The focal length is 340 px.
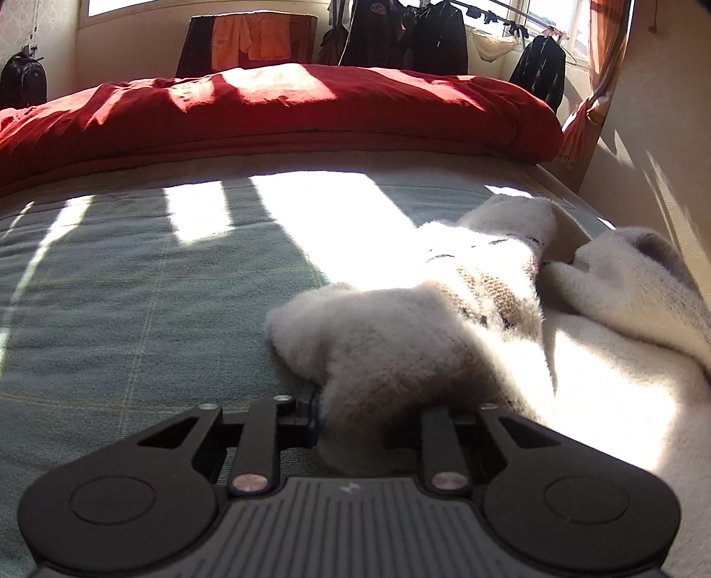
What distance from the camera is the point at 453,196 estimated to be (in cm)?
52.7

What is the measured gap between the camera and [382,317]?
0.131 m

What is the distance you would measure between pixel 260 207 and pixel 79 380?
304 mm

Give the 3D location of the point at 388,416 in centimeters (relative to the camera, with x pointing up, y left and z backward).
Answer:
(-4.1, -1.1, -10.4)

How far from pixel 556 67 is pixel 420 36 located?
0.859 metres

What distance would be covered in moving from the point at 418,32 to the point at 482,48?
0.590m

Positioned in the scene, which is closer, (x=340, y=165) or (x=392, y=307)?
(x=392, y=307)

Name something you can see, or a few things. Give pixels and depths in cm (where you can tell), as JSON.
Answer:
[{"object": "rolled red duvet", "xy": [271, 114], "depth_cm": 56.0}, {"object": "grey-green bed sheet", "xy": [125, 291], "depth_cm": 27.5}, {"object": "wall", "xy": [662, 132]}, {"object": "fluffy cream sweater", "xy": [398, 333], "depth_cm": 12.1}]

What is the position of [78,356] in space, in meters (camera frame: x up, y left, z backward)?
(-0.053, 0.229, -0.208)

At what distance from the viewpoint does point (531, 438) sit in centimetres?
7.6

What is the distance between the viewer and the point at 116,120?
1.551ft

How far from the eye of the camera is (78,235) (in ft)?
1.101

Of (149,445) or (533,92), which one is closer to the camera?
(149,445)

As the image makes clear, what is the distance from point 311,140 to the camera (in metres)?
0.604

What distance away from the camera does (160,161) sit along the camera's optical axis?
523 millimetres

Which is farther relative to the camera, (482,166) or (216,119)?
(482,166)

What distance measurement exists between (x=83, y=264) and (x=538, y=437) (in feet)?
1.399

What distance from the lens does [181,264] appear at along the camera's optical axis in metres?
0.318
